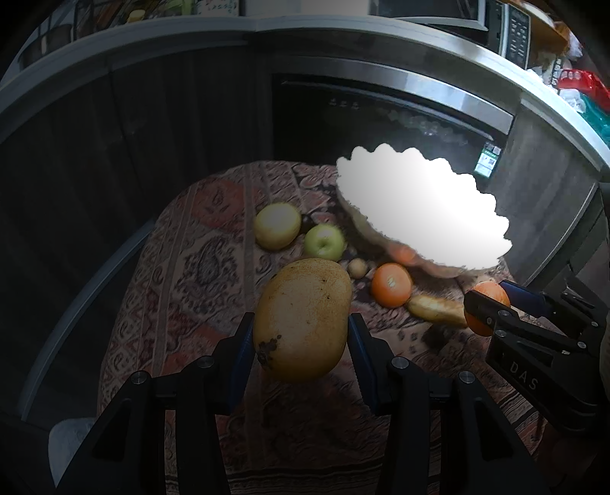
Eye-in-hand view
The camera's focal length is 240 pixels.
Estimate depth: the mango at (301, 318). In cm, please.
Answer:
9.6 cm
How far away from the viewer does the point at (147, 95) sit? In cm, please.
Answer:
26.5 cm
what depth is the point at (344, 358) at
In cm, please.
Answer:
20.8 cm
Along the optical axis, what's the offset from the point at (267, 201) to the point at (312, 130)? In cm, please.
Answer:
18.7 cm
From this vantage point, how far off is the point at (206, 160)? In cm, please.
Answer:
48.7 cm
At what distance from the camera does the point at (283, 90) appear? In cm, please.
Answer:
49.1 cm
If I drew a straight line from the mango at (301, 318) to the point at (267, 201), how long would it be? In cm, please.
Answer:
29.5 cm
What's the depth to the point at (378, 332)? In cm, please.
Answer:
22.8 cm
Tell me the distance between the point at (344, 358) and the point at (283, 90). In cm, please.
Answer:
60.7 cm
